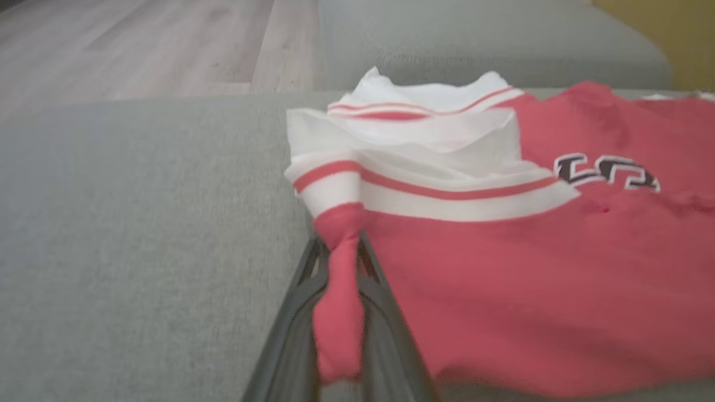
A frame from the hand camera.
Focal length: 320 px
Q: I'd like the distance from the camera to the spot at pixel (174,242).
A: 151 millimetres
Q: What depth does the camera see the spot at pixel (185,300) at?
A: 130 millimetres
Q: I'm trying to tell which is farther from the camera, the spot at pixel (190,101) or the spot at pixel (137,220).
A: the spot at pixel (190,101)
